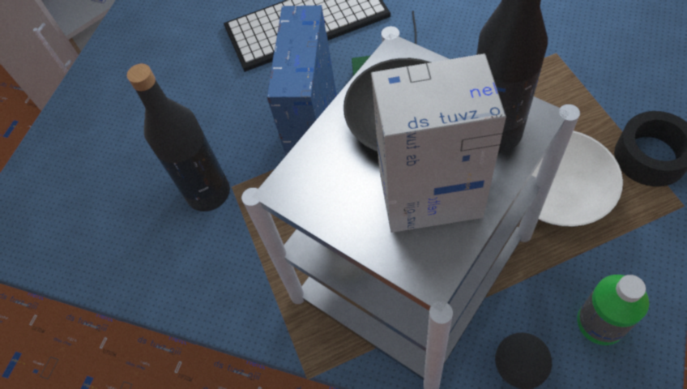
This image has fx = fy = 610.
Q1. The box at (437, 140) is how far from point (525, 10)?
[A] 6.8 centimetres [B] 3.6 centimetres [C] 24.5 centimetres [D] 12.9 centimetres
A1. D

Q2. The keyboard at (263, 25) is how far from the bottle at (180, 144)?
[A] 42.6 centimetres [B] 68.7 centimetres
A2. A

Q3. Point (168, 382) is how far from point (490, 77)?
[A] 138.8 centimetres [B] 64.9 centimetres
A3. A

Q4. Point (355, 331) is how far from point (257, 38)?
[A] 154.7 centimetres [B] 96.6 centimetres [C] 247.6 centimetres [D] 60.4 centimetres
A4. D

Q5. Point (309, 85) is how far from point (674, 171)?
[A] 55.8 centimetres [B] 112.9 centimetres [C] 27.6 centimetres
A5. A

